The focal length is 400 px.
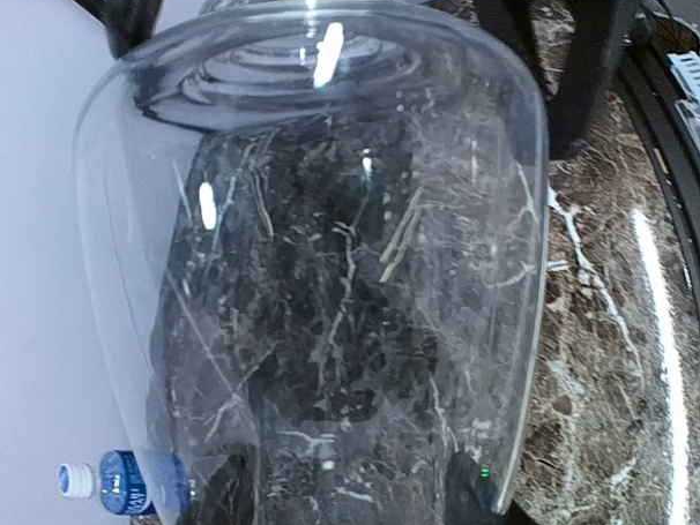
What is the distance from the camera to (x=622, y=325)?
0.882 feet

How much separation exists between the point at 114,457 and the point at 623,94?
2.022 feet

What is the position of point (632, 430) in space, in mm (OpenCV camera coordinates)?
(220, 131, 234)

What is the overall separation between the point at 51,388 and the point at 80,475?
0.284 meters

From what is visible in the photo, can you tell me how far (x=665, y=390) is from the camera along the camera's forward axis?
23.1 centimetres

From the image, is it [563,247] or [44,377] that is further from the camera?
[44,377]

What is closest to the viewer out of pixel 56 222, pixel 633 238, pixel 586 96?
pixel 586 96

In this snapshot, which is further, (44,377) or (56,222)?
(56,222)

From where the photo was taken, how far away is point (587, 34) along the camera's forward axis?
2.64 inches

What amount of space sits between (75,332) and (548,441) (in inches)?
24.27

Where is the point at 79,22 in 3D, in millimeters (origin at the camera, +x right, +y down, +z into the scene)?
(-522, -467, 542)

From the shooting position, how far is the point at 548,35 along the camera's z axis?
0.407 meters

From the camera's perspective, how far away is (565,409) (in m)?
0.271

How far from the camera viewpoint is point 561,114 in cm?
7.5

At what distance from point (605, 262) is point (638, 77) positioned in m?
0.226

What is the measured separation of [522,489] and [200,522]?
0.294 metres

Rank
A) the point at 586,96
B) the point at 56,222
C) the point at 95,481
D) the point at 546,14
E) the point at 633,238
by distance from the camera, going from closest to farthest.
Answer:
1. the point at 586,96
2. the point at 95,481
3. the point at 633,238
4. the point at 546,14
5. the point at 56,222

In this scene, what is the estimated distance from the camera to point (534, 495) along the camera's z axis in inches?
10.05

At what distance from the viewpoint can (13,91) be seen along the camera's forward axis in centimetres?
43.0

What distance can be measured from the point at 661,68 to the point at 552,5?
18.8cm

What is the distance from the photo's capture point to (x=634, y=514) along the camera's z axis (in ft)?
0.677

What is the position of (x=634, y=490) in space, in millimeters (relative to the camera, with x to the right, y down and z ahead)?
(220, 175, 214)

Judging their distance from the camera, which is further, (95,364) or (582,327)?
(95,364)
